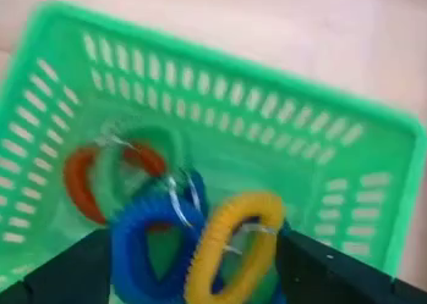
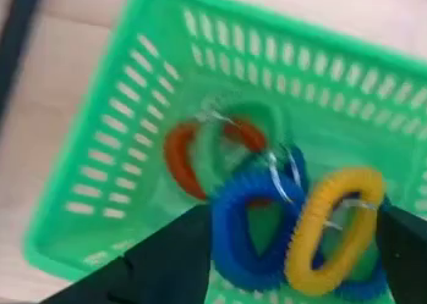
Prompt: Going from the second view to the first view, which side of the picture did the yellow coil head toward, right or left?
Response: left

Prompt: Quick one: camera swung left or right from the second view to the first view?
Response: right

